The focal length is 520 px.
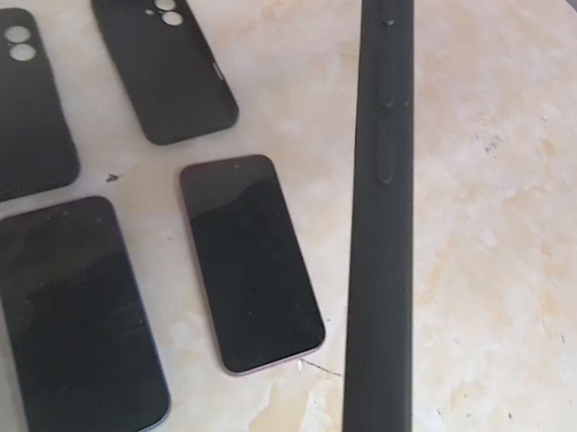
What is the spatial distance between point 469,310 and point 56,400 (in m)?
0.277

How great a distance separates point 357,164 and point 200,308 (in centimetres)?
27.9

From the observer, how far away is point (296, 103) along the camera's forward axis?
44.6 cm

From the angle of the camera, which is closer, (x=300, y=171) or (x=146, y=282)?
(x=146, y=282)

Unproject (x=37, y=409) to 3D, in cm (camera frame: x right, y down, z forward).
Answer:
(-13.3, 9.8, 30.6)

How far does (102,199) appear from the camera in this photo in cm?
36.6

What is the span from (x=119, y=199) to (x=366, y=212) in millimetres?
321

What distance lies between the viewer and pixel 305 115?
1.453ft

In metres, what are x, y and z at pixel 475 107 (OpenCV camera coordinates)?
(0.186, -0.100, 0.484)

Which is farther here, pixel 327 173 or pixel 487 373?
pixel 327 173

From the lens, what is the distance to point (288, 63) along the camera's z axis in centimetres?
46.7

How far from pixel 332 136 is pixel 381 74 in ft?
1.138

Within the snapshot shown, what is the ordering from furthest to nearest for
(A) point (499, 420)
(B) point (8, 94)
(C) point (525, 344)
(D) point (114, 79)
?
(D) point (114, 79), (B) point (8, 94), (C) point (525, 344), (A) point (499, 420)

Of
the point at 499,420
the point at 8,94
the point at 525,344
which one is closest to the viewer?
the point at 499,420

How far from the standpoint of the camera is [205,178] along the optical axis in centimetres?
38.8

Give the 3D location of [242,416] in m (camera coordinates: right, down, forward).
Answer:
(-0.025, 0.114, 0.325)

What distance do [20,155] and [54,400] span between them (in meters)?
0.159

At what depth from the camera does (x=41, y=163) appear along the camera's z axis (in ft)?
1.244

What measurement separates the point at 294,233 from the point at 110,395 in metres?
0.151

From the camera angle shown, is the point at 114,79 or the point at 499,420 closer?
the point at 499,420

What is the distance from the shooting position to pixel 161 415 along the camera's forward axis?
0.313m

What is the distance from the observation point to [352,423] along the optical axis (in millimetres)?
75

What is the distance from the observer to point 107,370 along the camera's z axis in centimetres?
32.0
